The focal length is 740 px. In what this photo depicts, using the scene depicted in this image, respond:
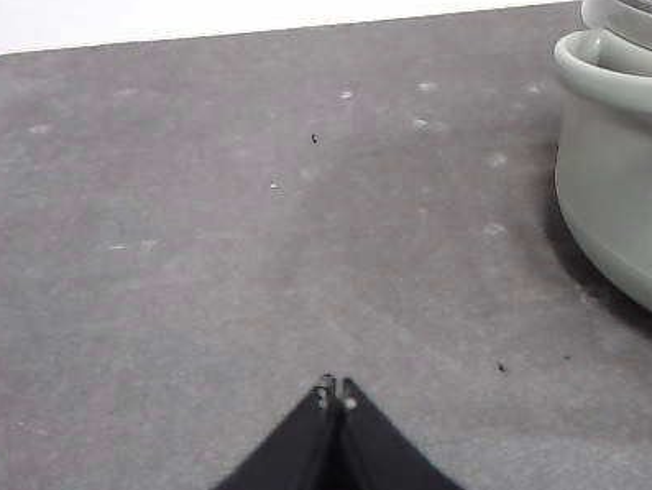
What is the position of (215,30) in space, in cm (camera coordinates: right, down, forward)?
(-10.9, -21.2, 74.2)

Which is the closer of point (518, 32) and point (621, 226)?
point (621, 226)

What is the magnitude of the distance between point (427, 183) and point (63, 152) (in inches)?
10.21

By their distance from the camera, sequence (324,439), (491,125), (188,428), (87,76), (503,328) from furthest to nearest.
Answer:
(87,76)
(491,125)
(503,328)
(188,428)
(324,439)

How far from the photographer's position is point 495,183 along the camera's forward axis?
0.437m

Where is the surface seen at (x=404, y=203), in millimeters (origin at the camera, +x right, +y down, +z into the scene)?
(45, -24, 425)

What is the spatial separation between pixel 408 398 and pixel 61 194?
0.281 metres

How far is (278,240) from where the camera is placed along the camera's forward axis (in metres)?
0.402

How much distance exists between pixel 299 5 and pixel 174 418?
0.544m

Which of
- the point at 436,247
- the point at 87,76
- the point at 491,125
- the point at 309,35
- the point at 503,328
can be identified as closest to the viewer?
the point at 503,328

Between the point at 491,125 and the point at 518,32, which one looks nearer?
the point at 491,125

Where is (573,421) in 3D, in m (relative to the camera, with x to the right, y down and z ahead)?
(0.092, 0.065, 0.275)

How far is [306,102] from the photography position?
0.570 m

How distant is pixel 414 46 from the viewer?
26.10 inches

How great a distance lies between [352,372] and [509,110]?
28.9cm

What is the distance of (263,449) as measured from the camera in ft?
0.335

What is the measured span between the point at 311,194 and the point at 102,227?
12.1 cm

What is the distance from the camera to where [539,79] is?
57.1 cm

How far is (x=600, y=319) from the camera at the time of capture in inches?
12.73

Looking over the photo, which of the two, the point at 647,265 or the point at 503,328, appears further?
the point at 503,328

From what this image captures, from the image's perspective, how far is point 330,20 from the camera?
2.476 feet

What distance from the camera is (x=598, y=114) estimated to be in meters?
0.286

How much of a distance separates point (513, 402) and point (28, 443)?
18.8cm
